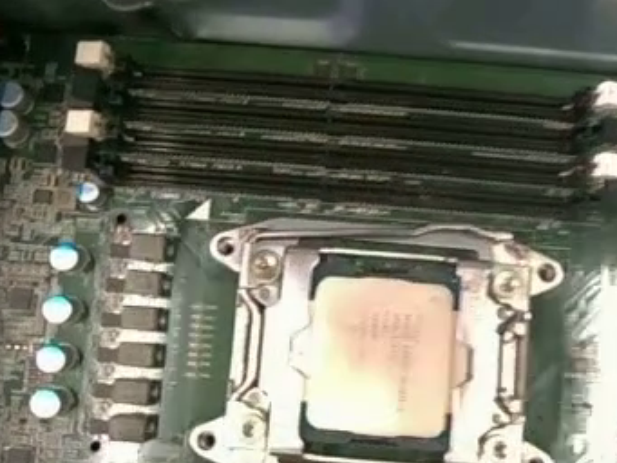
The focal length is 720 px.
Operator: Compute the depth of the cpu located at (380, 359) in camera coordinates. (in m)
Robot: The depth is 0.20 m.
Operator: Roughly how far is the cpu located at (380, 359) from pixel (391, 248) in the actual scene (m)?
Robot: That's roughly 0.03 m.
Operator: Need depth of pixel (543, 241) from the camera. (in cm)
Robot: It's 21 cm away.
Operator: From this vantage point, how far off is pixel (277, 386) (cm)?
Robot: About 20 cm from the camera.
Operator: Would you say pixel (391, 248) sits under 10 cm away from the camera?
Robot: no
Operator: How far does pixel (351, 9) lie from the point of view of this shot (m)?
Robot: The camera is 0.20 m from pixel (351, 9).
